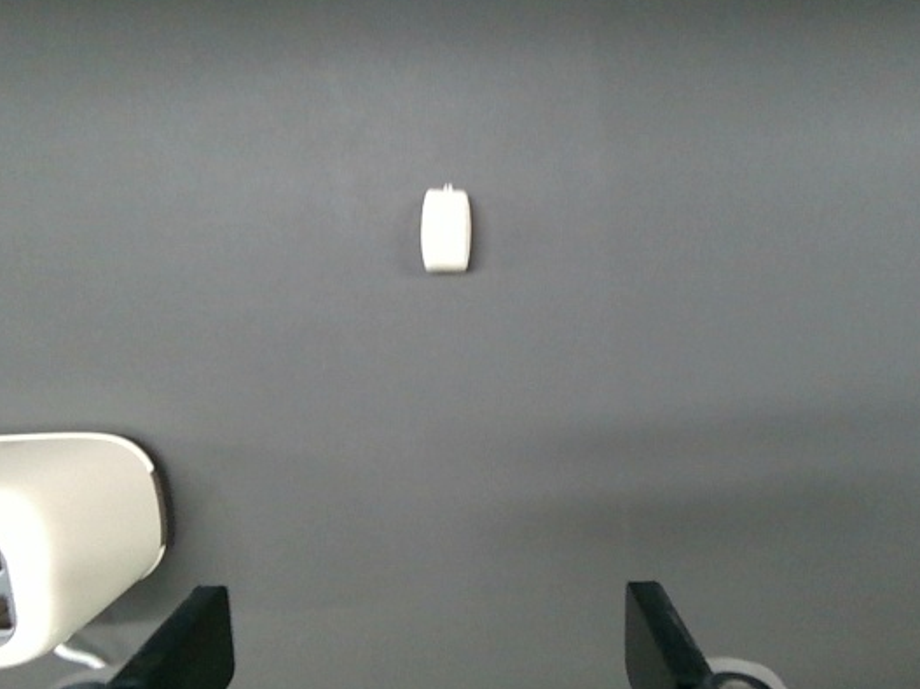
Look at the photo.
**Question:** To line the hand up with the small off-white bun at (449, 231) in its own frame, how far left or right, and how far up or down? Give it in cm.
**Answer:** 0.9 cm to the left / 14.0 cm up

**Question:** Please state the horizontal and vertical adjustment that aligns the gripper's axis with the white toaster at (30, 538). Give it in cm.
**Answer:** 27.8 cm to the left / 6.9 cm down

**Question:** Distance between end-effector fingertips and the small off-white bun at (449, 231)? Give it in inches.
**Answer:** approx. 15.9 in

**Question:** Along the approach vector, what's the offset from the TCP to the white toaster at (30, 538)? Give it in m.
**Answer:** approx. 0.266 m

